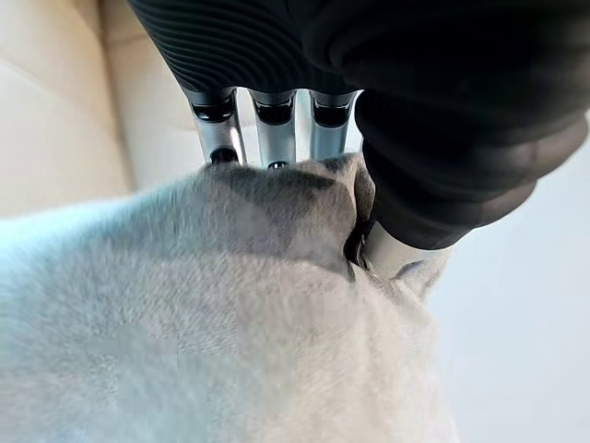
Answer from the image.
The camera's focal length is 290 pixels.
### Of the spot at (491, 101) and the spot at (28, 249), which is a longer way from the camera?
the spot at (28, 249)

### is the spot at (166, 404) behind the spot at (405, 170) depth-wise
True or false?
true

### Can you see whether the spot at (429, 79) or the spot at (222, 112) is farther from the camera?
the spot at (222, 112)

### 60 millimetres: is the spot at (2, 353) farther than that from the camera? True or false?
true

